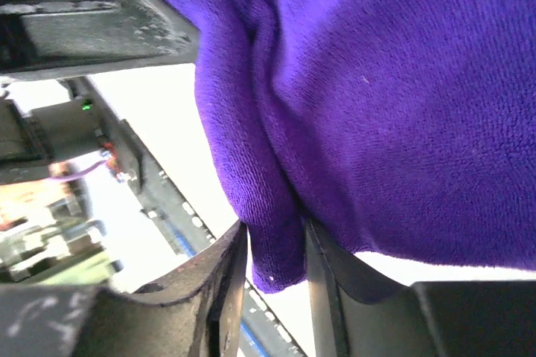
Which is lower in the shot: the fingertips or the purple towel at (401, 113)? The fingertips are lower in the shot.
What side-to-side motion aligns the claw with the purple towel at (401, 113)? Looks like 0.041 m right.
